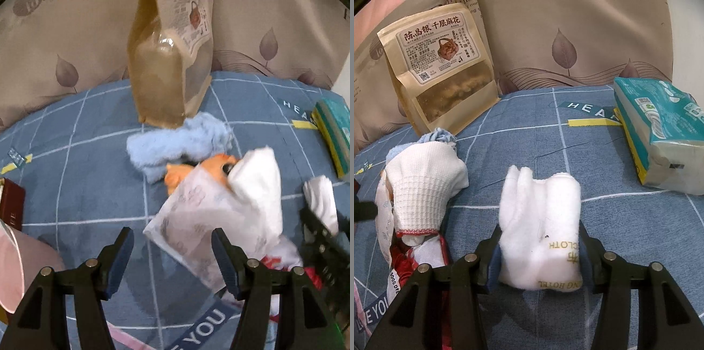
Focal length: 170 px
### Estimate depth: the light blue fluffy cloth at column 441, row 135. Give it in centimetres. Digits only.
18.4

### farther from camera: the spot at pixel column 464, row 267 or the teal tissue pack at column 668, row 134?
teal tissue pack at column 668, row 134

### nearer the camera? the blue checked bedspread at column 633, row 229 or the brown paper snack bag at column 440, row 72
blue checked bedspread

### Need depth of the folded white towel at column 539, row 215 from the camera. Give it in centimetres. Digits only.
10.0

